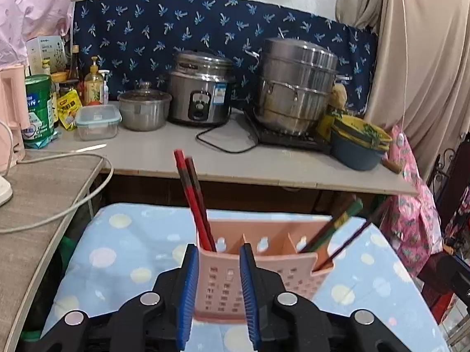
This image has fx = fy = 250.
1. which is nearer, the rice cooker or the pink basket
pink basket
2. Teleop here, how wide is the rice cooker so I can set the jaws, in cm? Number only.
22.7
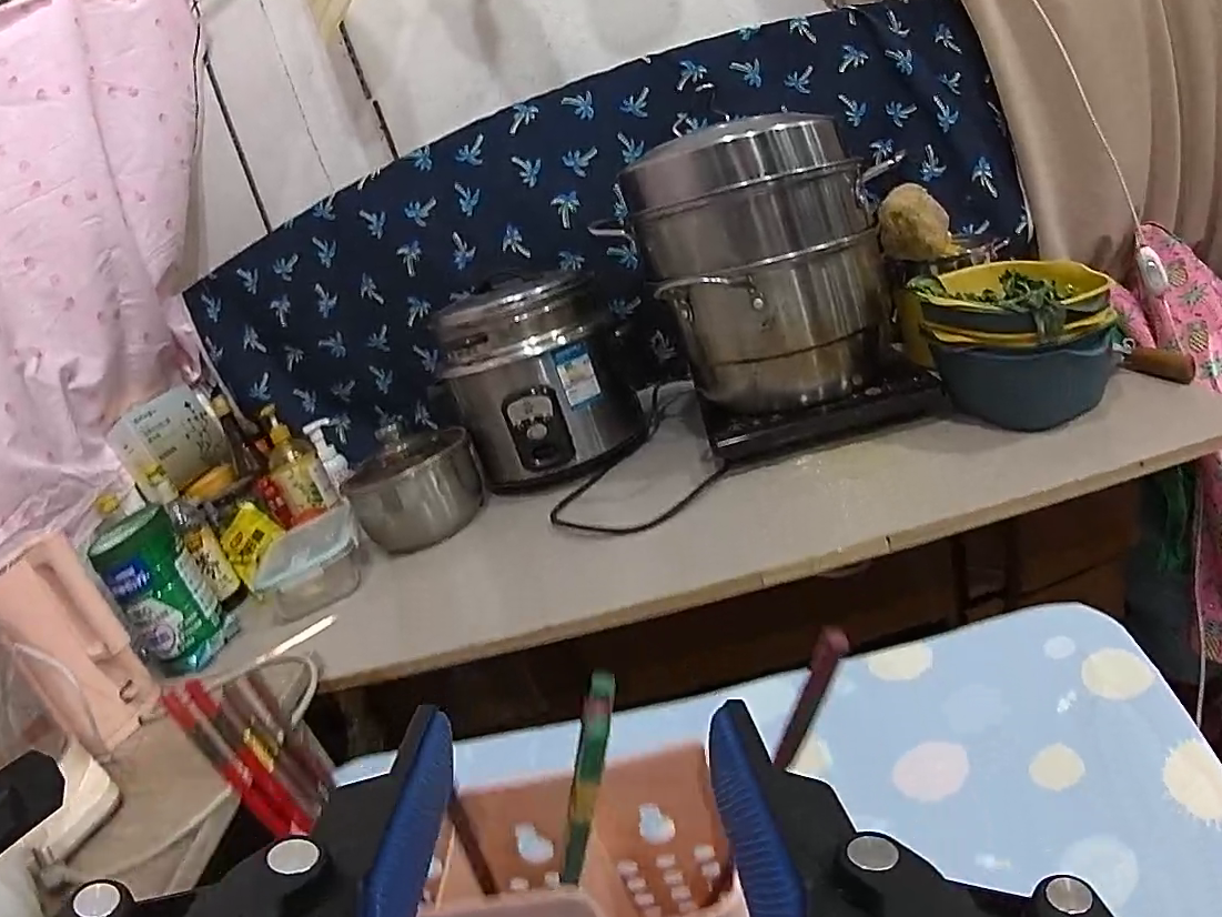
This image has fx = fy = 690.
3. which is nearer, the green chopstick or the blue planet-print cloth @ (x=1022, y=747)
green chopstick
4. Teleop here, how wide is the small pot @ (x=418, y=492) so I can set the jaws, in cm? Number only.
17.6
